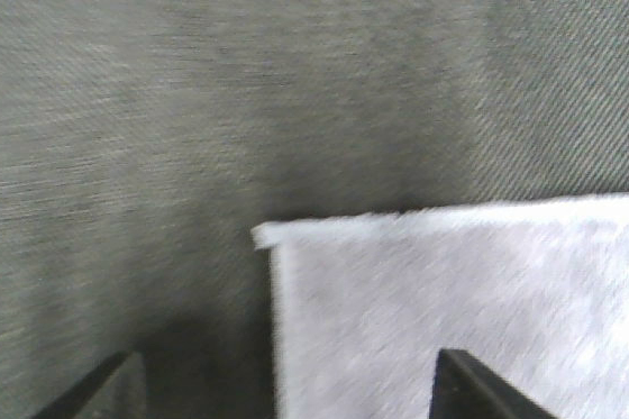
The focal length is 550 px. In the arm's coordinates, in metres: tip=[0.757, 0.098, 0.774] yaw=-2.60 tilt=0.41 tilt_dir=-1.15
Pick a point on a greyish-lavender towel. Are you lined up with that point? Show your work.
Greyish-lavender towel: at (535, 287)
Where the gripper would land: (277, 360)
Error right in the picture ≈ 0.076 m
Error up in the picture ≈ 0.022 m
Picture right, in the arm's axes = (cos(yaw), sin(yaw)) = (cos(-2.60), sin(-2.60)) = (-0.857, -0.516)
Picture up, in the arm's axes = (-sin(yaw), cos(yaw)) = (0.516, -0.857)
Move = error right × picture right + error up × picture up = 0.076 × (-0.857, -0.516) + 0.022 × (0.516, -0.857) = (-0.054, -0.058) m
Goal = tip + move = (0.757, 0.098) + (-0.054, -0.058) = (0.703, 0.040) m
Length of the move = √((-0.054)² + (-0.058)²) = 0.079 m
Lined up (within 0.02 m)? 0.079 ≥ 0.02, so no
